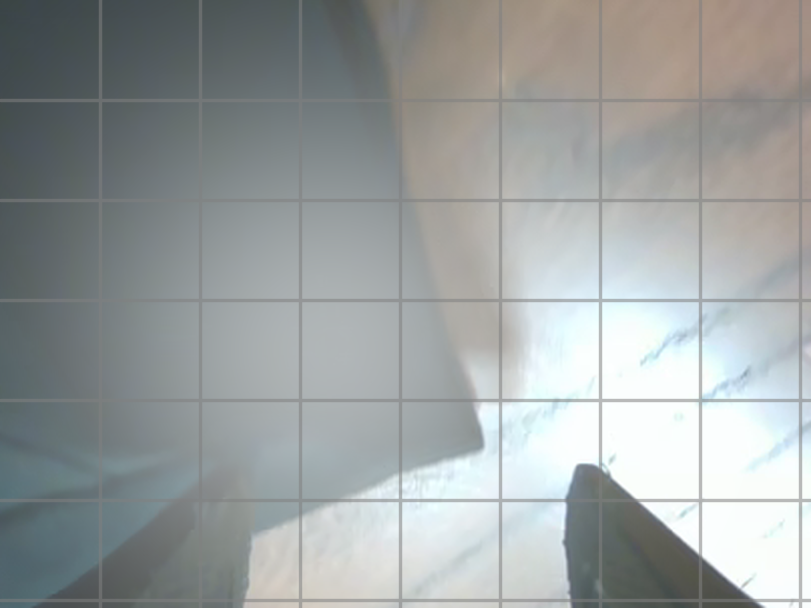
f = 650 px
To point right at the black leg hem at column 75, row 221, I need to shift 5.1 centimeters to the left and 3.8 centimeters up.
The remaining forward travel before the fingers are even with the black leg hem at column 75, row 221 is 2.1 centimeters.
